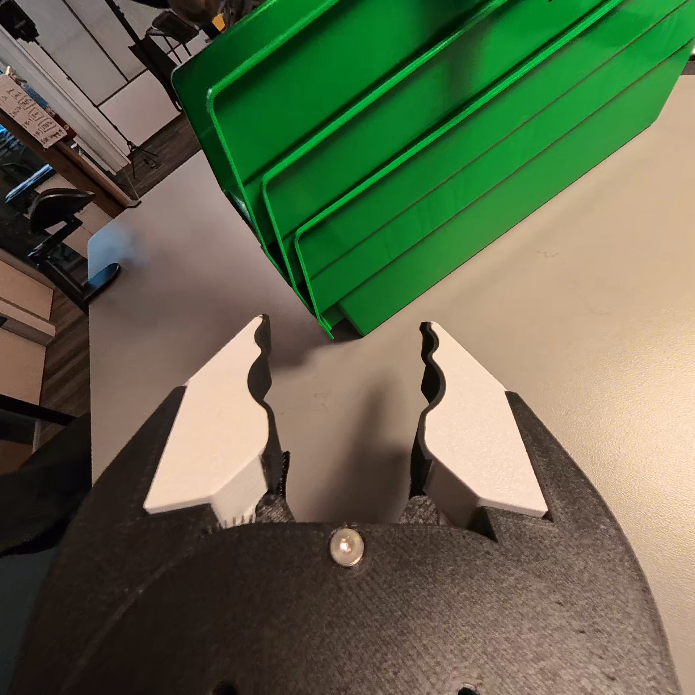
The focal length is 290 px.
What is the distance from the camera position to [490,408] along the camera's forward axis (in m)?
0.085

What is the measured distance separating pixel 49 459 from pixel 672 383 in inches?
22.51

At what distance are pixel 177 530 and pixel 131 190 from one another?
5.750m

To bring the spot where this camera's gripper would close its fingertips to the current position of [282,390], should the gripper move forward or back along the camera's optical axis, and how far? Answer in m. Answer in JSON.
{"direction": "forward", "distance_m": 0.064}

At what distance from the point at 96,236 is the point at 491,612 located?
32.85 inches

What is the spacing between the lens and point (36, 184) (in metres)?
2.679

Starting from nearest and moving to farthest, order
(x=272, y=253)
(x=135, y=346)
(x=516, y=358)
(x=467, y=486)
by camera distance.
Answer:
(x=467, y=486), (x=272, y=253), (x=516, y=358), (x=135, y=346)

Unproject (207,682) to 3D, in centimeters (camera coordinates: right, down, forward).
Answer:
(-1.8, 4.3, 3.7)

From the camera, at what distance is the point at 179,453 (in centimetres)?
7.0

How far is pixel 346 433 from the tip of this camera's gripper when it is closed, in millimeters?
73

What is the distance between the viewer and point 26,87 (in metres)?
1.786

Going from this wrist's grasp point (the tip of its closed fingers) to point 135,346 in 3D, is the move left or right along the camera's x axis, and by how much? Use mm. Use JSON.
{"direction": "left", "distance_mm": 238}

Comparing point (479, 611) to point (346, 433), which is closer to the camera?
point (479, 611)

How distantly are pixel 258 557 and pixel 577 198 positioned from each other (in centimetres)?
27.3

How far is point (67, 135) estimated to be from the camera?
2.007m

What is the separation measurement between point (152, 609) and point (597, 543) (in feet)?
0.255

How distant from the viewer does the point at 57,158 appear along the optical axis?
1.914m

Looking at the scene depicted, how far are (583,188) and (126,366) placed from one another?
0.439m

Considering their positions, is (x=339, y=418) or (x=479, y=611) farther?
(x=339, y=418)

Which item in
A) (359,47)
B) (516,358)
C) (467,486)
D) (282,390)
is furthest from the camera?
(282,390)

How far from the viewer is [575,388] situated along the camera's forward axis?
0.480ft

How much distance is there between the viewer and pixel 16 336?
2386mm

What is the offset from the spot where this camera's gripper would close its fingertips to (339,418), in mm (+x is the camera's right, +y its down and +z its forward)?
(-4, 60, 34)

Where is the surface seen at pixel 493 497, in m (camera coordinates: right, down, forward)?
(0.031, 0.032, 0.063)

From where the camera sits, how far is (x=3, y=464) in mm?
1639

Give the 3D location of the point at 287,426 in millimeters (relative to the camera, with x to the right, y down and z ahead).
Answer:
(-41, 54, 199)
